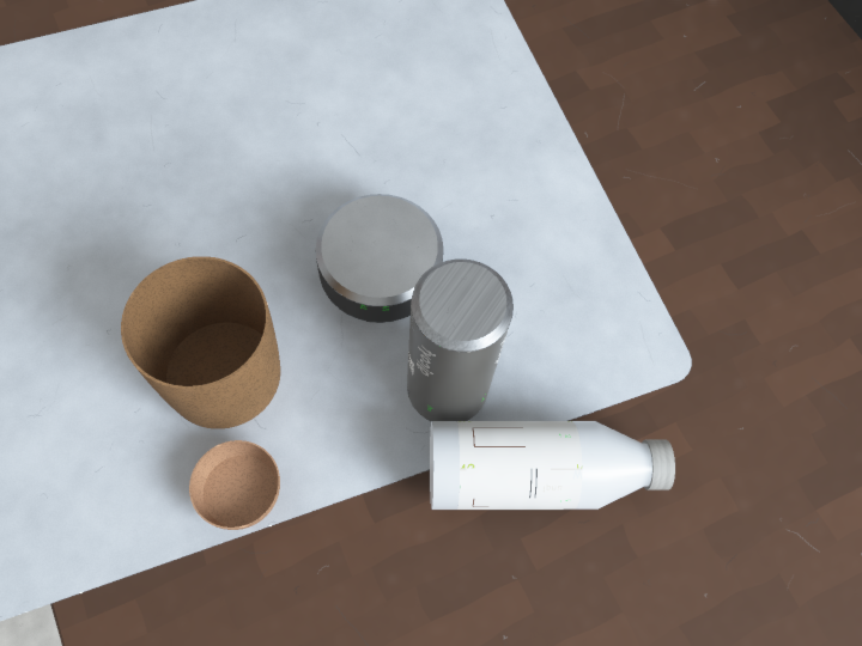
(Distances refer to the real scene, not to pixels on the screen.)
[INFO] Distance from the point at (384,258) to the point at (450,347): 14.4 cm
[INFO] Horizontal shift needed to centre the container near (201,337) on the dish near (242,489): 8.0 cm
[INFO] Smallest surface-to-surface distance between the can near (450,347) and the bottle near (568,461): 0.5 cm
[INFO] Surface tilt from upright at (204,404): 2 degrees
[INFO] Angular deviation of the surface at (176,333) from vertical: 4 degrees
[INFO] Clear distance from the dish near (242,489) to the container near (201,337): 1.4 cm
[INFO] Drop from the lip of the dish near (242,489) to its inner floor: 1.8 cm
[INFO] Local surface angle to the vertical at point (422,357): 0 degrees
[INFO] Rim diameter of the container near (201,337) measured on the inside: 7.9 cm
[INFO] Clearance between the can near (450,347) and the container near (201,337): 8.0 cm
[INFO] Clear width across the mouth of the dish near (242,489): 5.1 cm
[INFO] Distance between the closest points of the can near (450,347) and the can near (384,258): 3.0 cm
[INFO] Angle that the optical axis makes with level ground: 66 degrees
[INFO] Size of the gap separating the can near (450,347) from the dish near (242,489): 9.3 cm
